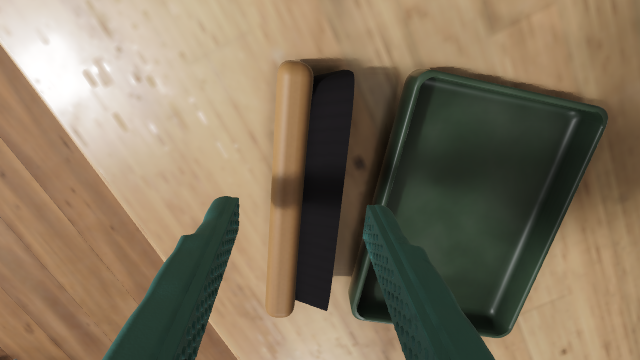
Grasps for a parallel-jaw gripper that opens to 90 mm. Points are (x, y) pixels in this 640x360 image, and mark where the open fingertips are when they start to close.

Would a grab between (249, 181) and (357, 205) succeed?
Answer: Yes

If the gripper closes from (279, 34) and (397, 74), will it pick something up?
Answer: No

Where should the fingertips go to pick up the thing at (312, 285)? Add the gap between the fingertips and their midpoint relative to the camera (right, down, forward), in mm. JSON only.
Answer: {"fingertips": [[255, 184], [354, 190]], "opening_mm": 61, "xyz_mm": [-9, 5, 221]}

